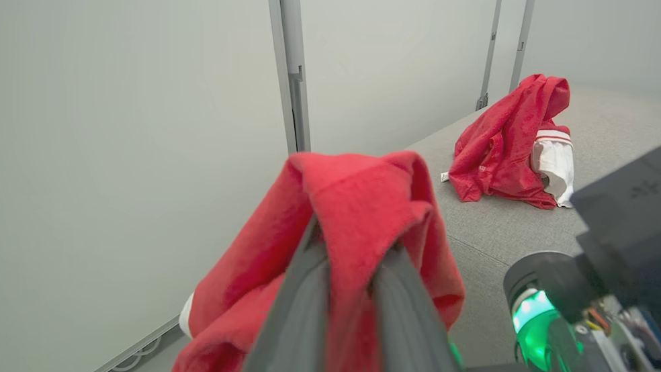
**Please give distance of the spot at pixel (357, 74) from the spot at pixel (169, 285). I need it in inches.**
25.4

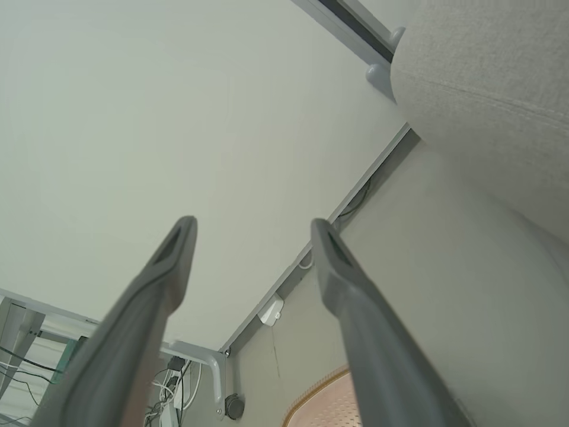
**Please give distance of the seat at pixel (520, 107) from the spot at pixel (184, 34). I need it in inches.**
21.3

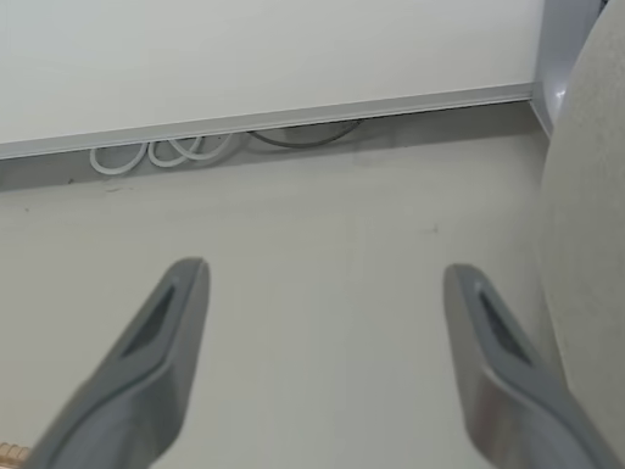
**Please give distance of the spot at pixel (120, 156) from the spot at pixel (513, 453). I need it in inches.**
28.8

